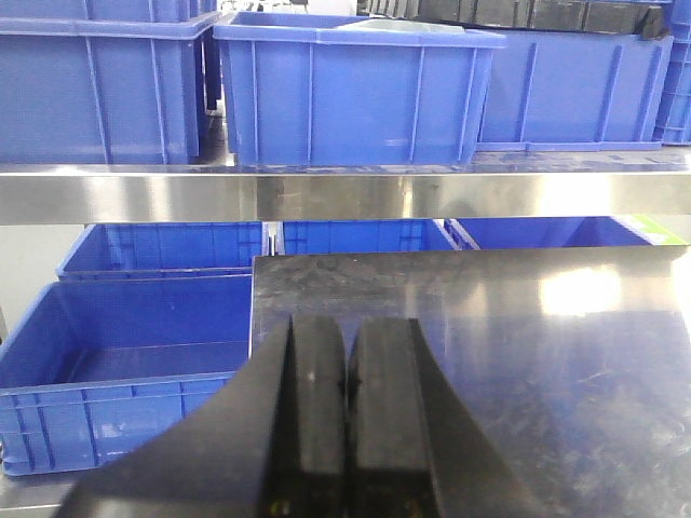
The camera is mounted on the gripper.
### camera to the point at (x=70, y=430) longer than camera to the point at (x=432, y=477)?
yep

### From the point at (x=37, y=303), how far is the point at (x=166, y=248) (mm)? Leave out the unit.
471

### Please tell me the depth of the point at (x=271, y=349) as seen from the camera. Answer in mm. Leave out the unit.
102

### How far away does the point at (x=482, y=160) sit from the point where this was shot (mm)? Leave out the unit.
725

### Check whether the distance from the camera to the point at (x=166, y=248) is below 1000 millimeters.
nope

